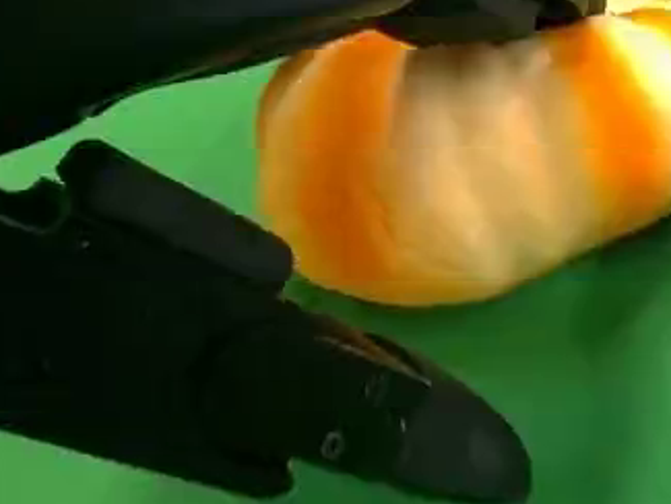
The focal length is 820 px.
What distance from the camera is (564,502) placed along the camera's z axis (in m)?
0.131

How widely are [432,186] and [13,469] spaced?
11.0 cm

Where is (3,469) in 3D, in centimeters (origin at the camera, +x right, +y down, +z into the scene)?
(-6.9, 4.6, 18.2)

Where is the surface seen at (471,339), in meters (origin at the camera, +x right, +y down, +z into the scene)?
(0.026, 0.017, 0.157)

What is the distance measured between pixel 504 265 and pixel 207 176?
0.103m

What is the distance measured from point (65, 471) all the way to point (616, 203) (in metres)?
0.122

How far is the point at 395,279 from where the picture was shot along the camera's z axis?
14.3cm

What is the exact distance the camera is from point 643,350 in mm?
142

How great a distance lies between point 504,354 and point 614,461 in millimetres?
29

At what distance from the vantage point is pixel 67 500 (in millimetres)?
170

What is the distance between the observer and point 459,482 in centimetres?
11.0

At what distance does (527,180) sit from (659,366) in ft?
0.136

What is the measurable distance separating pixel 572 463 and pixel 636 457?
0.011m

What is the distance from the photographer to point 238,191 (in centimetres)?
21.1

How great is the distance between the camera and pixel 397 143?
0.135 meters

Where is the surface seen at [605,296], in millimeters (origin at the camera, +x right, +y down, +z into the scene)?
(52, 9, 151)

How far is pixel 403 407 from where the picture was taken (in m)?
0.107

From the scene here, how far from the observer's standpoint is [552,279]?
0.158m
